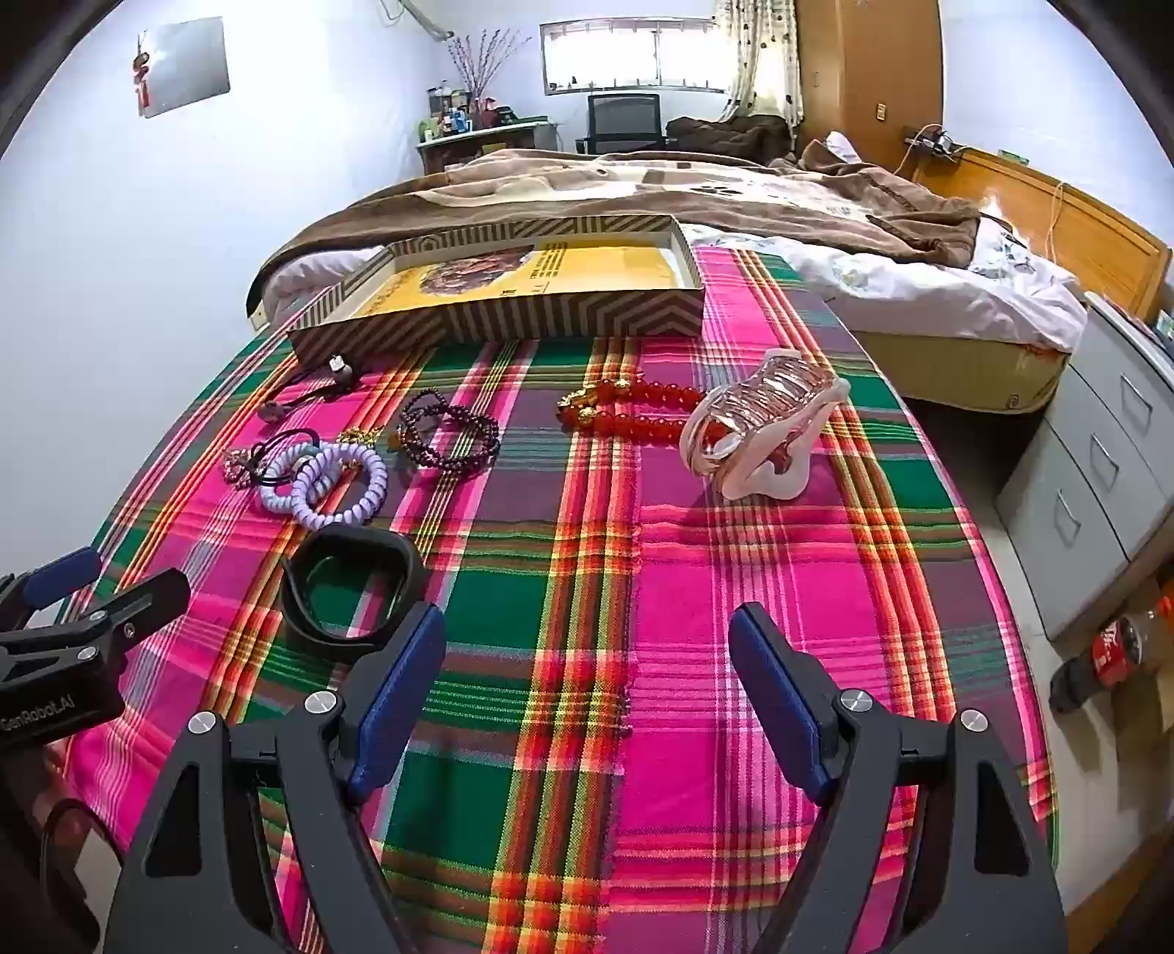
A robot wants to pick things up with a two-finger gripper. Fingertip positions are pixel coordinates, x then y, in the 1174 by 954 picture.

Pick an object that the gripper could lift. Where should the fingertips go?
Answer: [[395, 484], [484, 403]]

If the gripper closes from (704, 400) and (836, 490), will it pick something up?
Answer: Yes

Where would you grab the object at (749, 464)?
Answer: [[668, 474], [852, 451]]

